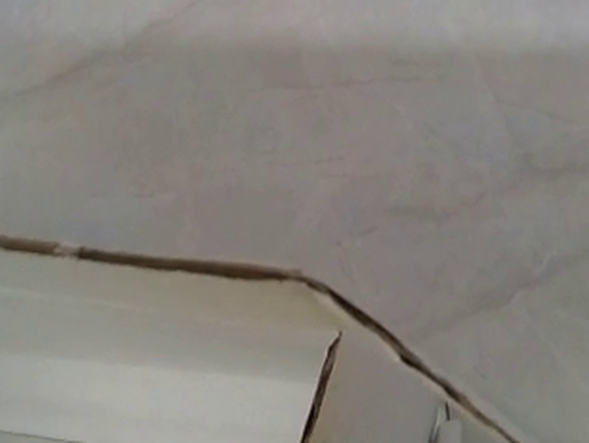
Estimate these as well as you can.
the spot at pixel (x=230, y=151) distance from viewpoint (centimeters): 26.7
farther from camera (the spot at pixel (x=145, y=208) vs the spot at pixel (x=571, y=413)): spot at pixel (x=145, y=208)
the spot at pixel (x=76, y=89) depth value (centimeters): 30.9
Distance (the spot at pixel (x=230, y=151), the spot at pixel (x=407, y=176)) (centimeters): 6.7
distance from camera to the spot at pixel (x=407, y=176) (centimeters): 23.7
